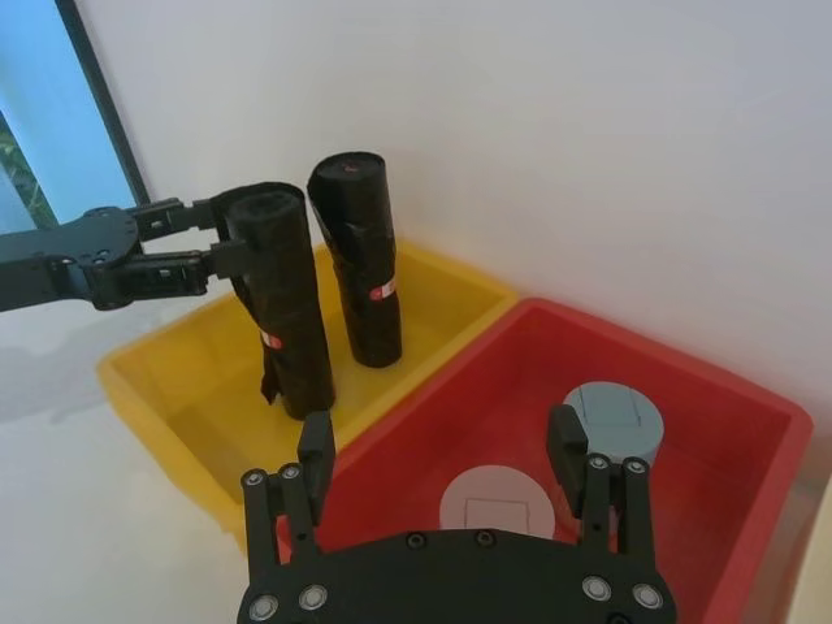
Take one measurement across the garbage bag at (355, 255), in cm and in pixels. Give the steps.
True size ≈ 16.1 cm
Opposite edges: (343, 154), (370, 366)
Size in pixels = √((370 - 343)² + (366 - 154)²) = 214 px
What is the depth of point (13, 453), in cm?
36.3
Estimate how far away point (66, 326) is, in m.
0.473
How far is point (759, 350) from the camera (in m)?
0.300
